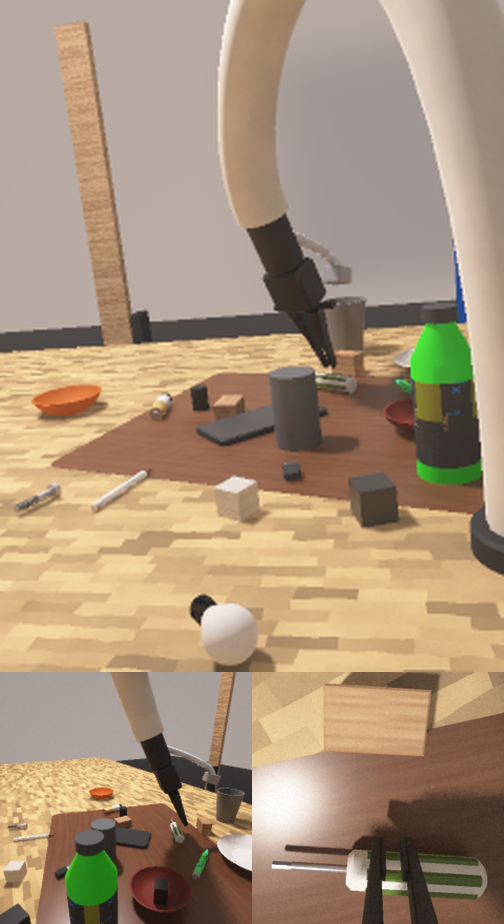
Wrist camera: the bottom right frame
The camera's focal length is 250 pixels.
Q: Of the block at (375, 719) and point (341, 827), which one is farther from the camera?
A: point (341, 827)
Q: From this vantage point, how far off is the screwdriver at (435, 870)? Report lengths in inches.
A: 5 in
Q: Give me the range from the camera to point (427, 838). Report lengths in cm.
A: 14 cm
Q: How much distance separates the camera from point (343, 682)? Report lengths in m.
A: 0.12 m
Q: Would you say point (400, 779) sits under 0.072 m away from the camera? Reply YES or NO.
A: NO
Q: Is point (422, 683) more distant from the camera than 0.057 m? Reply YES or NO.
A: YES
